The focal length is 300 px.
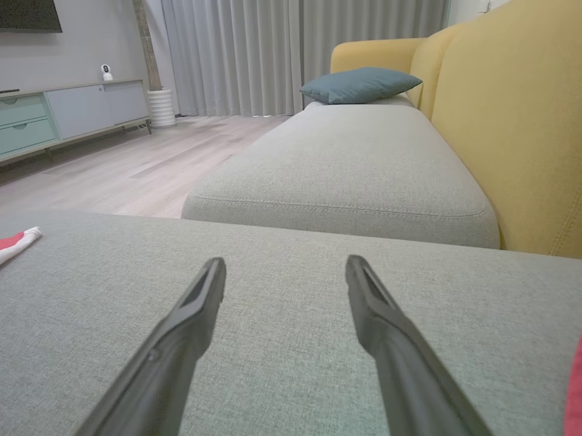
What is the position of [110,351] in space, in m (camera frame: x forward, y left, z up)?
(0.177, 0.115, -0.084)

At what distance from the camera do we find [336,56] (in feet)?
8.561

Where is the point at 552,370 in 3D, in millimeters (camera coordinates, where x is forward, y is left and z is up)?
(157, -145, -84)

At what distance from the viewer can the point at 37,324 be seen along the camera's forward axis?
0.201m

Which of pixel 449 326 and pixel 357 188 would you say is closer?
pixel 449 326

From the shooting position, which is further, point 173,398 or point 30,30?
point 30,30

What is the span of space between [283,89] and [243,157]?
10.394 feet

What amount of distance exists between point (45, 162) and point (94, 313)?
262.7cm

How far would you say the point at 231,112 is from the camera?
3819 millimetres

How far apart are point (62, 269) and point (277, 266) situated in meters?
0.204

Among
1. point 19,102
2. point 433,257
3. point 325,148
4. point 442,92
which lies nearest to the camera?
point 433,257

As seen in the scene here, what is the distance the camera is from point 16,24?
6.475ft

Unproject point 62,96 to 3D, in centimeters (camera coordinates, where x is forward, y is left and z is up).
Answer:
(205.4, 158.9, 84.9)

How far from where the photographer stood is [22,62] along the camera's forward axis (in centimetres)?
212.2

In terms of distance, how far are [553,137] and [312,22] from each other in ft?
11.283

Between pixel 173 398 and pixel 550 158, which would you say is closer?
pixel 173 398

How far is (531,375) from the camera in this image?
15.4cm

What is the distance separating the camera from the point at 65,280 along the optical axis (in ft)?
0.820

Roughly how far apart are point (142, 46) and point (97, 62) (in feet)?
1.667

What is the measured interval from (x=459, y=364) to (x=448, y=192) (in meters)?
0.381

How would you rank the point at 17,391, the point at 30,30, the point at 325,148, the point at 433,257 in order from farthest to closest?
the point at 30,30 > the point at 325,148 > the point at 433,257 > the point at 17,391

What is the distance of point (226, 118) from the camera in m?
3.628

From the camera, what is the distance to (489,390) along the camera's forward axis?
0.483 ft
